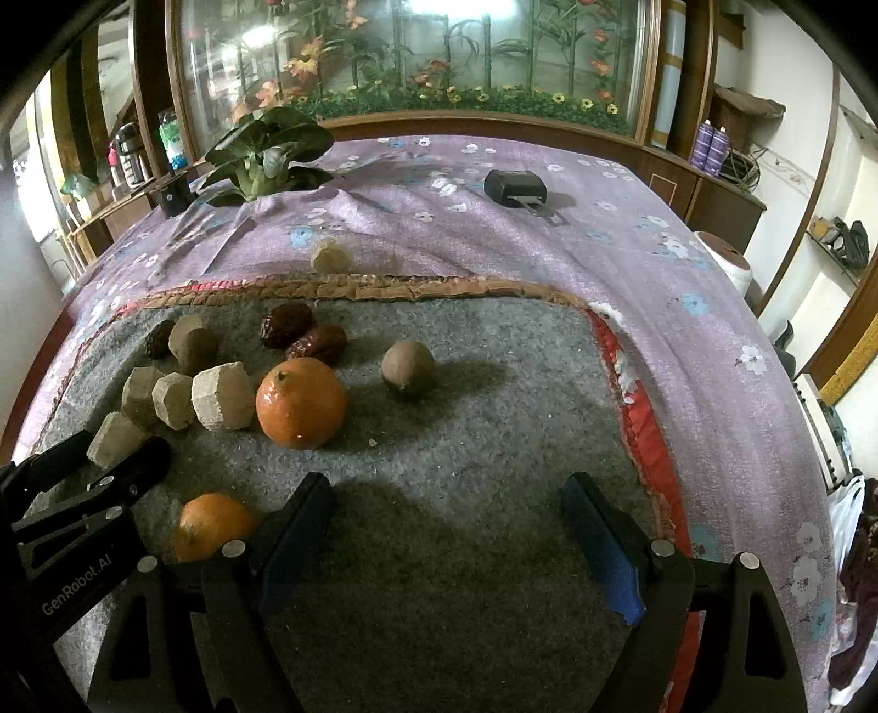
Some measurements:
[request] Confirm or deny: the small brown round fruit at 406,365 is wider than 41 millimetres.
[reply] no
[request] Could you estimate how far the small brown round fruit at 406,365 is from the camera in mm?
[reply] About 127 millimetres from the camera.
